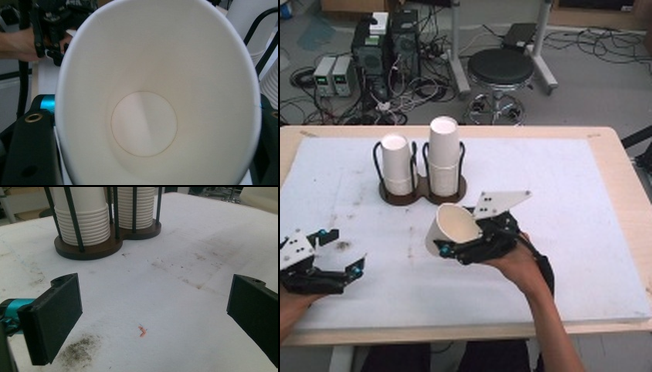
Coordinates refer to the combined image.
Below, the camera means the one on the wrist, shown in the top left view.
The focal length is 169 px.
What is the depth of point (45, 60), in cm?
36.2
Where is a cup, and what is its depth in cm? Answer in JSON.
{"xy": [154, 96], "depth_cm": 13.4}
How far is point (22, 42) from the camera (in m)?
0.282
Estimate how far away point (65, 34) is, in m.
0.271
